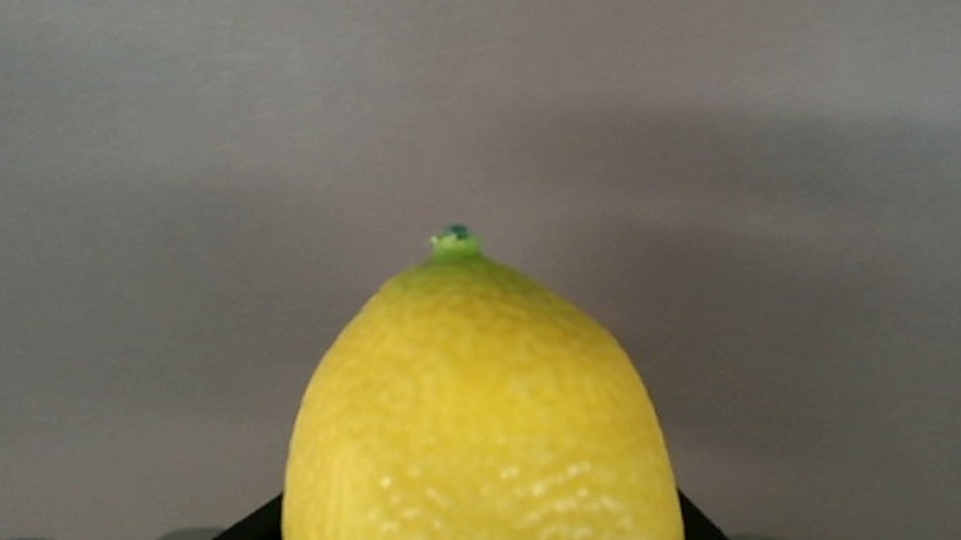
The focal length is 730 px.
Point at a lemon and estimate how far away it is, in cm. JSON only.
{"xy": [482, 512], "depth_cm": 9.6}
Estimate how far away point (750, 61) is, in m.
0.256
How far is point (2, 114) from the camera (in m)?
0.249
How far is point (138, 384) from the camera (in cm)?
26.6
